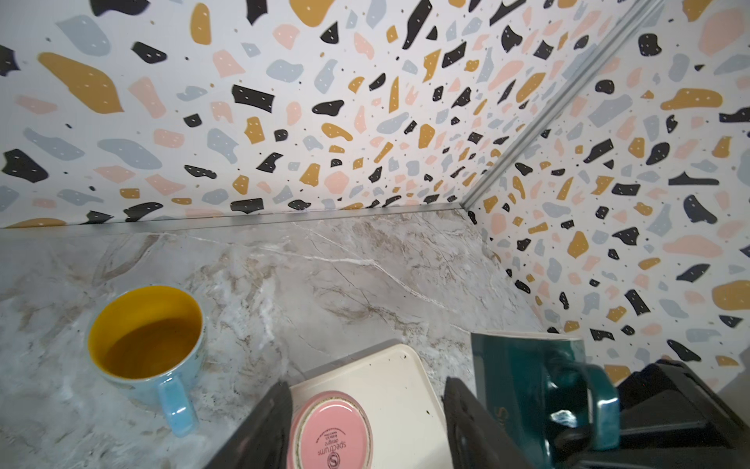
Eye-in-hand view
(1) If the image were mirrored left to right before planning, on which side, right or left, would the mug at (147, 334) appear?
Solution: right
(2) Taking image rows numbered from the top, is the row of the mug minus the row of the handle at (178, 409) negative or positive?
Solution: negative
